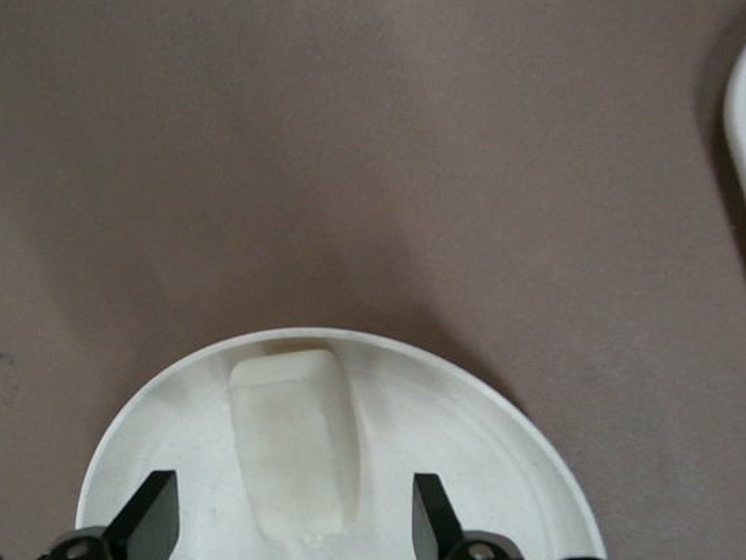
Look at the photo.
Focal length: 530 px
A gripper closing on the pale bun needs an opening of about 44 millimeters.
Tip to tip, the pale bun measures about 64 millimeters.
The estimated depth of the pale bun from the camera is 172 millimeters.
From where the picture was taken, the plate is about 187 millimeters away.
